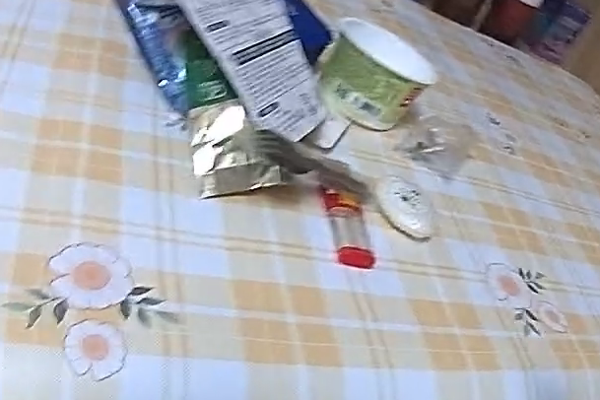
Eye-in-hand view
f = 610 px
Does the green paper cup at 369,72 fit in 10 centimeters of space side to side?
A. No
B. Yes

B. Yes

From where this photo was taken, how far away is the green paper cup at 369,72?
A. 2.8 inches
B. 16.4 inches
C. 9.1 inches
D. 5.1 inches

B. 16.4 inches

